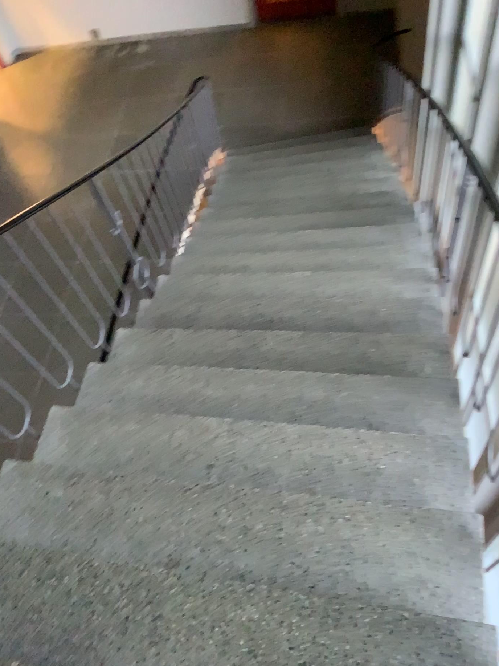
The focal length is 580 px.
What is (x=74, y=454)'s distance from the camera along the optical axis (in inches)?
84.9

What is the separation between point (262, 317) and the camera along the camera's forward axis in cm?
298

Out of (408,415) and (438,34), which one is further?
(438,34)

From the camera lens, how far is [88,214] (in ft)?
8.48

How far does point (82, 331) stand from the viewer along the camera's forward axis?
8.33 feet

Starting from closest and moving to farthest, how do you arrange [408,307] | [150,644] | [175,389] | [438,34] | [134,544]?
[150,644] → [134,544] → [175,389] → [408,307] → [438,34]

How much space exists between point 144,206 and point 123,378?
1.16m

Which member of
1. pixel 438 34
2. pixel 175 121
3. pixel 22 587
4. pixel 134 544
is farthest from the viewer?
pixel 438 34

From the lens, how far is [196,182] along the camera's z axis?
439 cm

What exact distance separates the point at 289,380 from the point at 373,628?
44.9 inches

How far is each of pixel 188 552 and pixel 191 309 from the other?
158cm

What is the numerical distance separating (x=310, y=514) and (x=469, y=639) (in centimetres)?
55

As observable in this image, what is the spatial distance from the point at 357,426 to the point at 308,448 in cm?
23

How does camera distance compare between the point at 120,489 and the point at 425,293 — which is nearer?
the point at 120,489

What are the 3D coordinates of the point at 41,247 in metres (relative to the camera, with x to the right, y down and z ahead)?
(-0.79, -0.33, 2.20)

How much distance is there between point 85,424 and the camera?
230 centimetres

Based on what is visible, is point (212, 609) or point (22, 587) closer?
point (212, 609)

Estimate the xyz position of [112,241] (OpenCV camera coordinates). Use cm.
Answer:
(-68, -45, 283)

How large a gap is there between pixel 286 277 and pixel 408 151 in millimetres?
2188

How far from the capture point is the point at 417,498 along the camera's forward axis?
187cm

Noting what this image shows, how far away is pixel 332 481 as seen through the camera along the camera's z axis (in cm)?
194

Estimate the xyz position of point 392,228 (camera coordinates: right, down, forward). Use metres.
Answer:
(0.95, -0.70, 3.84)

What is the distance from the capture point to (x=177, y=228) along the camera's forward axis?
3.84 meters
